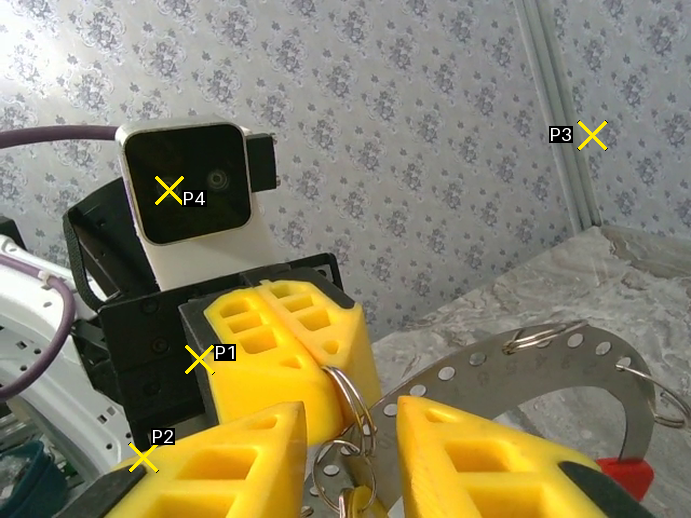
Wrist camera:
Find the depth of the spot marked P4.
Approximately 0.151 meters.
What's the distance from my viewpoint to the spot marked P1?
Approximately 0.124 meters.
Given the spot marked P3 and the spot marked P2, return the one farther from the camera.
The spot marked P3.
